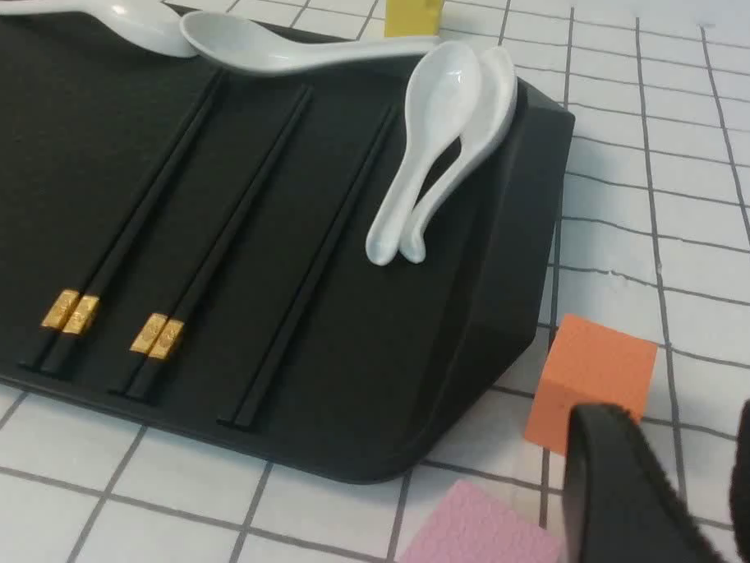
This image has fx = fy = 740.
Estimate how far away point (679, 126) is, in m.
0.41
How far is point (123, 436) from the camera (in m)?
0.24
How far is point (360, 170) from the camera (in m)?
0.35
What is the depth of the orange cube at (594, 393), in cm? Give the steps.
Actual span: about 3.2 cm
Endpoints: (541, 375), (644, 411)
Apparent span = sqrt((644 - 541)^2 + (411 - 375)^2) = 109 px
Depth = focal length * actual span / apparent span = 740 * 3.2 / 109 = 21.7 cm
